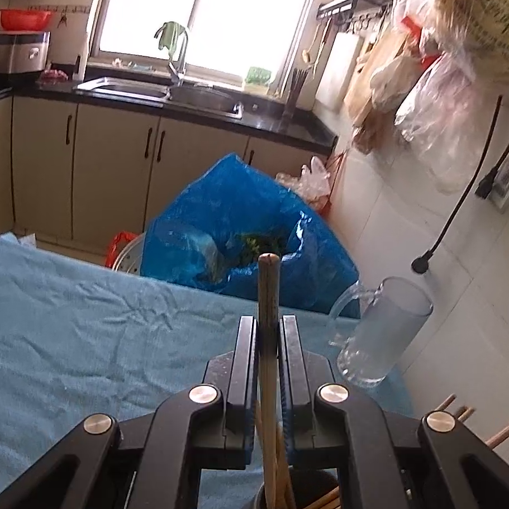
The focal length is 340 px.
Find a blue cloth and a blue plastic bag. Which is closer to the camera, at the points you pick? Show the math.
Blue cloth: pixel (37, 341), depth: about 34.6 cm
Blue plastic bag: pixel (195, 243), depth: about 73.0 cm
Comparison: 34.6 < 73.0
Closer: blue cloth
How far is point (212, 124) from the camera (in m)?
1.298
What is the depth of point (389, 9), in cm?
96.1
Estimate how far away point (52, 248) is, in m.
1.459
